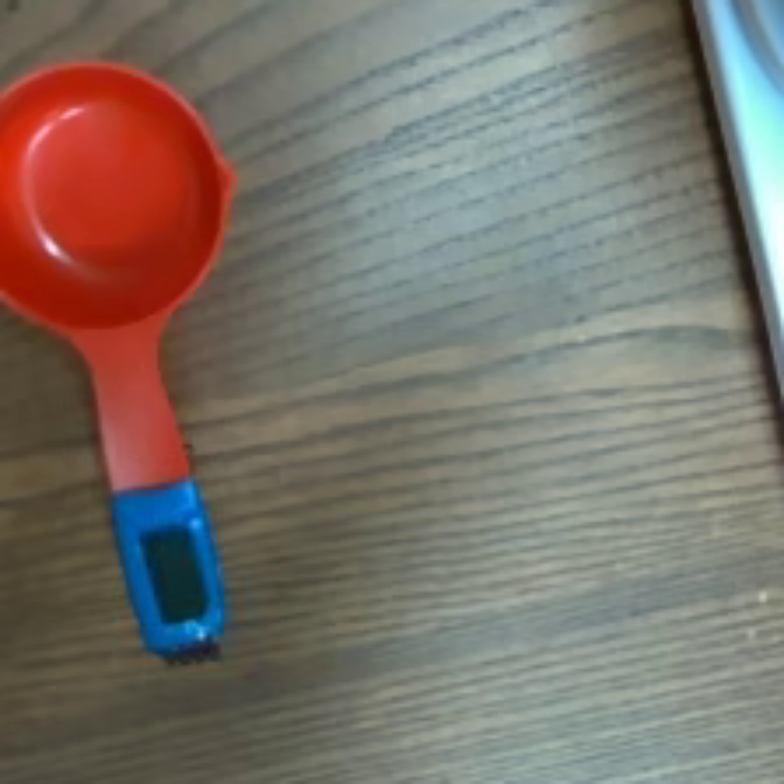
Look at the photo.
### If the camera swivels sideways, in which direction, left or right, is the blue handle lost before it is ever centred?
right

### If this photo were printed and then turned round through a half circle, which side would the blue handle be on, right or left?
right

